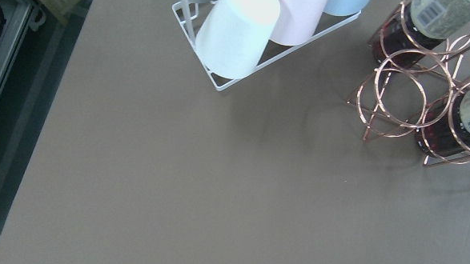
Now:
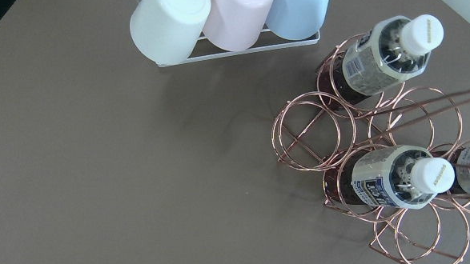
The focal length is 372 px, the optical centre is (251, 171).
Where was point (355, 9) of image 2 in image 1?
out of view
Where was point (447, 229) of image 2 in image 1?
out of view
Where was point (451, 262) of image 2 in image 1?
out of view
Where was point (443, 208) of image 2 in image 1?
out of view
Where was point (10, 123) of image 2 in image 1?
[159, 183]
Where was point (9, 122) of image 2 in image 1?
[158, 183]
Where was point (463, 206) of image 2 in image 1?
out of view
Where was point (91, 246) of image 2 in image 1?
out of view
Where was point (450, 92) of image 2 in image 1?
out of view
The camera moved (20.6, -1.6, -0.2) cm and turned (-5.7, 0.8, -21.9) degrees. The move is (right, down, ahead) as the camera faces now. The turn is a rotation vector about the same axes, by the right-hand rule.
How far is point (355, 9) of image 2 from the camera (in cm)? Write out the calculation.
In image 1: out of view, so can't triangulate
Depth by eye: about 52.9 cm
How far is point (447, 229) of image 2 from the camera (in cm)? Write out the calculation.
In image 1: out of view, so can't triangulate
Depth by eye: about 53.9 cm
